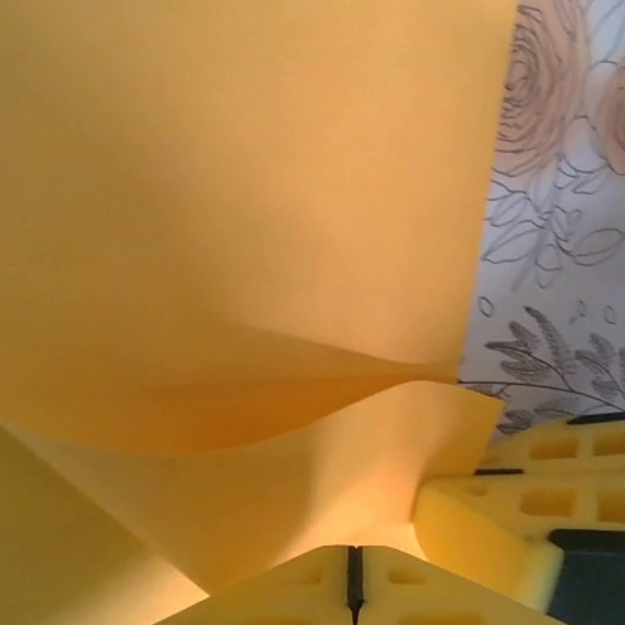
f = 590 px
State whether the paper at <191, 225> appears left or right of the gripper. Use a full sentence. -> Horizontally, the paper at <191, 225> is offset from the gripper to the left.
How much reach is still needed along the approach axis to get level with the paper at <191, 225>? Use a full sentence. -> The along-axis distance from the fingertips to the paper at <191, 225> works out to 1.7 cm.
Need the vertical delta between the gripper's pointing axis and the paper at <191, 225> in tool coordinates. Use a full sentence. -> Seen from the wrist camera, the paper at <191, 225> sits off the gripper axis vertically, at 5.2 cm up.
